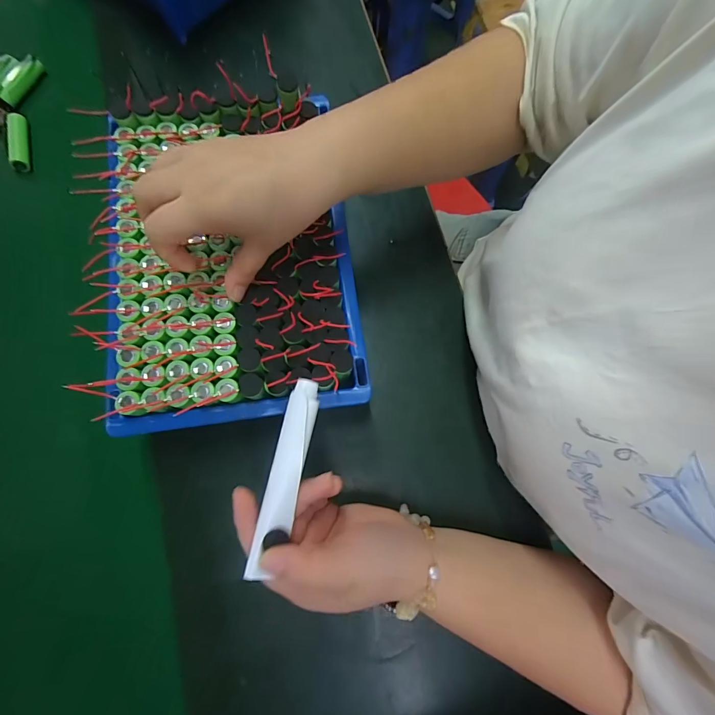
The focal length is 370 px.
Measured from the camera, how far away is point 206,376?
0.286 m

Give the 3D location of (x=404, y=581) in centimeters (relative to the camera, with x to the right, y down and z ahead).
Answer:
(3.1, 14.7, 24.4)

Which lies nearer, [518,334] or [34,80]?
[518,334]

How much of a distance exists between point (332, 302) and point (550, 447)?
18.8 cm

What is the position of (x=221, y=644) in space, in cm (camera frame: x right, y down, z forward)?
(-12.5, 26.3, 34.1)

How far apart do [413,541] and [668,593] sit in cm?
14.1

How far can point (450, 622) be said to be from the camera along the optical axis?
0.864 feet

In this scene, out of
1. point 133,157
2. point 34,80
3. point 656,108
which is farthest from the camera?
point 34,80

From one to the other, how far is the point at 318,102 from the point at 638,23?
0.845ft

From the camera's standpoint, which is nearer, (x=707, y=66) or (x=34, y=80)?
(x=707, y=66)

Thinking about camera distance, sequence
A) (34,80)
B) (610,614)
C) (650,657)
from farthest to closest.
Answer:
(34,80), (610,614), (650,657)

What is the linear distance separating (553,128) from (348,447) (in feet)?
1.013

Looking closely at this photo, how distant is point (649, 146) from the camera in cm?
19.0

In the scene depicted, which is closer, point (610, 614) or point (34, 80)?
point (610, 614)

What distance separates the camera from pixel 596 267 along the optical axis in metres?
0.206

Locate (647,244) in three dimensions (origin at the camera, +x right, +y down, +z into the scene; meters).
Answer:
(0.146, -0.056, 0.187)

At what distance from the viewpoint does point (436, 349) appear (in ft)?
1.256

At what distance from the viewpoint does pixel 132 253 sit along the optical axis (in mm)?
304

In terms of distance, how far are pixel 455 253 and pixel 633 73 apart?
0.300 metres

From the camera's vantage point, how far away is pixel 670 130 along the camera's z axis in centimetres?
18.2

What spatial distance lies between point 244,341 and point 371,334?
136 mm

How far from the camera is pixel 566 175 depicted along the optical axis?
24.4 centimetres

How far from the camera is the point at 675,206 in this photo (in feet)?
0.577
